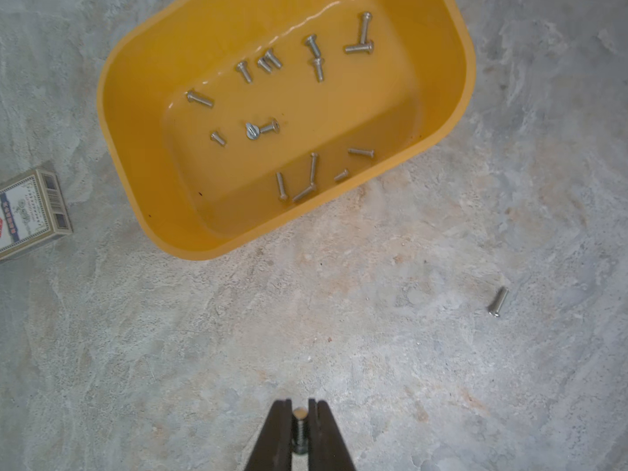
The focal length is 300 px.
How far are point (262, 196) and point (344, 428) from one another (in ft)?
0.644

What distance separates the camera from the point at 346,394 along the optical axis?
0.248m

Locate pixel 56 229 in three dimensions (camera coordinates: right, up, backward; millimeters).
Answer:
(-234, 5, -260)

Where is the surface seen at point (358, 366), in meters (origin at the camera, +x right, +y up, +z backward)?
(0.037, -0.103, -0.248)

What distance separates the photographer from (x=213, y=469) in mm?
258

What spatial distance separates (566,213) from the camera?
9.25 inches

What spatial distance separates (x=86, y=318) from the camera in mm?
273

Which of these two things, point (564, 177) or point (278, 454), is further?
point (564, 177)

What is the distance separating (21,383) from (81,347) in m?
0.076

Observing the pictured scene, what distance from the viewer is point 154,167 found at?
238 mm

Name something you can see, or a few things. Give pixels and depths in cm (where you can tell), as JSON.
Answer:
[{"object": "screw", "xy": [299, 431]}, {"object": "box", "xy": [129, 71], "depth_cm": 21.8}]

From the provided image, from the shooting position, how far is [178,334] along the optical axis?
0.264m

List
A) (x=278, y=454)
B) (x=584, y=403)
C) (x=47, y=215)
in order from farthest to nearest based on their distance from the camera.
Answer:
1. (x=47, y=215)
2. (x=584, y=403)
3. (x=278, y=454)

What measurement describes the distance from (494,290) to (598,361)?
8.9cm

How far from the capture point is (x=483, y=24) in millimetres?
243

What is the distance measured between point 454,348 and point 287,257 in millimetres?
152

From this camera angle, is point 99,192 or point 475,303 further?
point 99,192

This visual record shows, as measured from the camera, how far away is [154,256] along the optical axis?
26.8 cm
